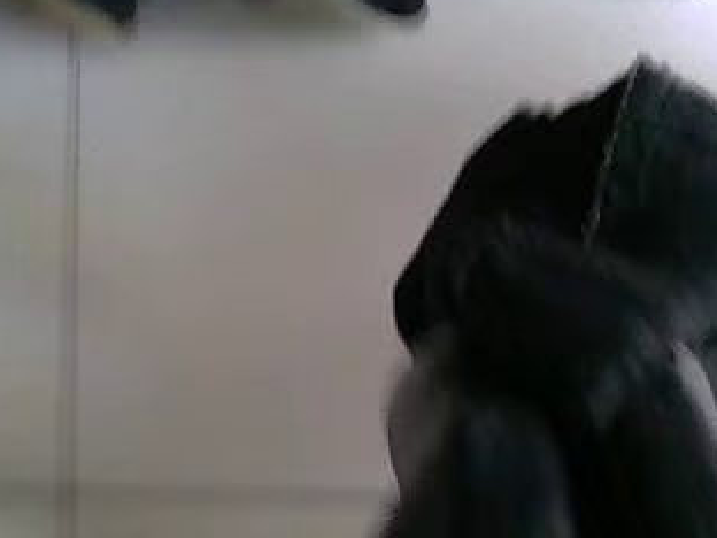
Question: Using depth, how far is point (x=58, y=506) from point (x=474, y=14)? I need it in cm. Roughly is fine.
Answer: Approx. 45 cm

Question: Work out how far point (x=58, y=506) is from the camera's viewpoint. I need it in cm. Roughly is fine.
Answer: Approx. 66 cm

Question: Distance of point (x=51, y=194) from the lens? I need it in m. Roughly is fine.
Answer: Approx. 0.69 m

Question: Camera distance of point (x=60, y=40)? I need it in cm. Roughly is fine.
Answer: Approx. 71 cm

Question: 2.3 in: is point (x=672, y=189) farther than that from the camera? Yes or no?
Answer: Yes

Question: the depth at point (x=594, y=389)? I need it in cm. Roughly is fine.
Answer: Approx. 7 cm

